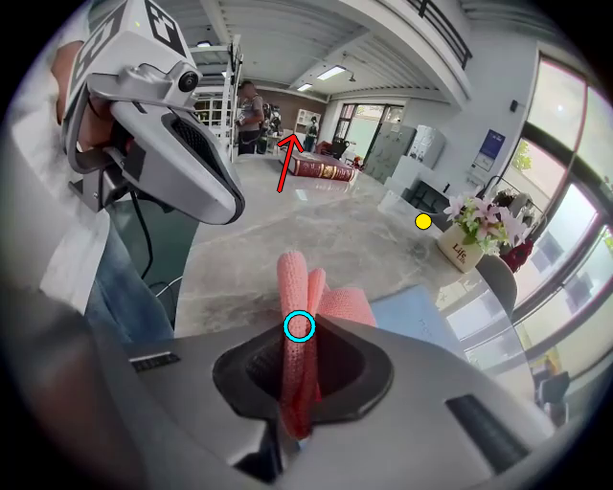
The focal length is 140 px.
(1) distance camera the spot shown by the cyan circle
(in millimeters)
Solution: 78mm.
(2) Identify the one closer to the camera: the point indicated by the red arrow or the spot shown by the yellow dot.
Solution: The spot shown by the yellow dot.
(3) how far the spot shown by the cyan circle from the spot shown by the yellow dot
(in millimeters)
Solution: 549mm.
